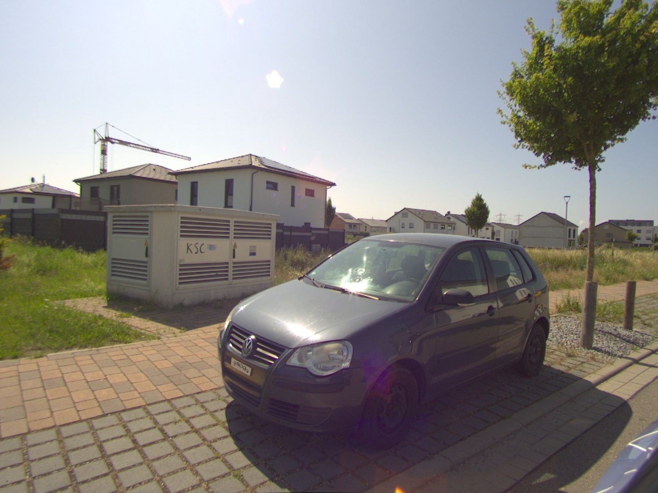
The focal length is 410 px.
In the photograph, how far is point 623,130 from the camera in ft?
22.6

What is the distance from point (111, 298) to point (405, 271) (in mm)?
5478

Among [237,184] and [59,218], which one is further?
[237,184]

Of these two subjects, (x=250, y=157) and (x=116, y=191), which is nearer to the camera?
(x=250, y=157)

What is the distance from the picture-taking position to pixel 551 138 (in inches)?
269

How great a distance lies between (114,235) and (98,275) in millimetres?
2054

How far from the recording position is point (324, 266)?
167 inches

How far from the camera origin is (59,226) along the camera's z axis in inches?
652

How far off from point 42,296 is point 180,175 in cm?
3022

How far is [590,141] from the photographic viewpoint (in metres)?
6.90

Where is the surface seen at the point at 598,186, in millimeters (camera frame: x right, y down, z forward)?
(4370, -933, 6795)

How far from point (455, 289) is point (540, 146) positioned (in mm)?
4251

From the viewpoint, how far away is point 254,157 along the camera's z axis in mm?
35237

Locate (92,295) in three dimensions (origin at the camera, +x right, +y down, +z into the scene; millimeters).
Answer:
(-4456, 889, 7524)

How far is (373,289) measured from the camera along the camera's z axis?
15.9ft

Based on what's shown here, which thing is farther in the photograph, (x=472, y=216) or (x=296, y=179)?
(x=472, y=216)

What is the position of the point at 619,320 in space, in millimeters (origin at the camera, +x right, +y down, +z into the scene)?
(5492, 1342, 7962)

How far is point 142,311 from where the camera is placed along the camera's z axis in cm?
642

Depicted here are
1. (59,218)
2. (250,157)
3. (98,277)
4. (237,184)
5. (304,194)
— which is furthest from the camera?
(304,194)

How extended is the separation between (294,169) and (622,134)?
100 feet

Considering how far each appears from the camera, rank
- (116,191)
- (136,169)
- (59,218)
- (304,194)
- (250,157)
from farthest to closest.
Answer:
(116,191) → (136,169) → (304,194) → (250,157) → (59,218)

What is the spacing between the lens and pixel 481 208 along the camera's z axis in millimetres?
39338

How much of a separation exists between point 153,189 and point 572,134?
39242mm
